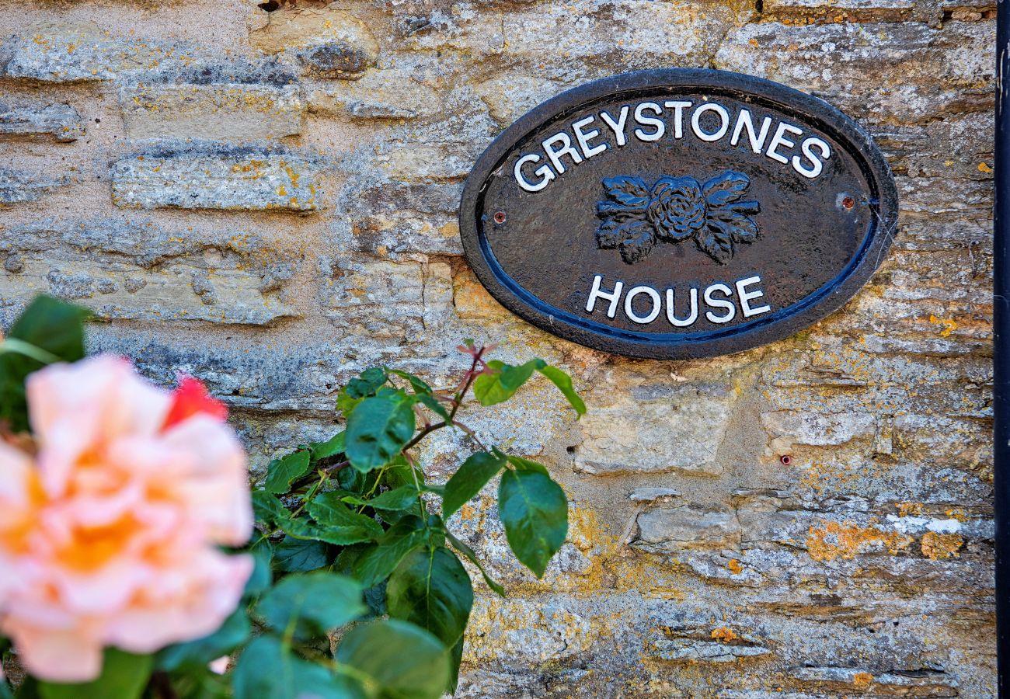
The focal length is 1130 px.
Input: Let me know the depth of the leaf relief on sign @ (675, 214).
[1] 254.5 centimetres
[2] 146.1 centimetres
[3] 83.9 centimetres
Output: [3]
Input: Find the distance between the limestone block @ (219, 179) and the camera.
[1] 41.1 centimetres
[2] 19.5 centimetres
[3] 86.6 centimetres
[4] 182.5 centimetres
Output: [3]
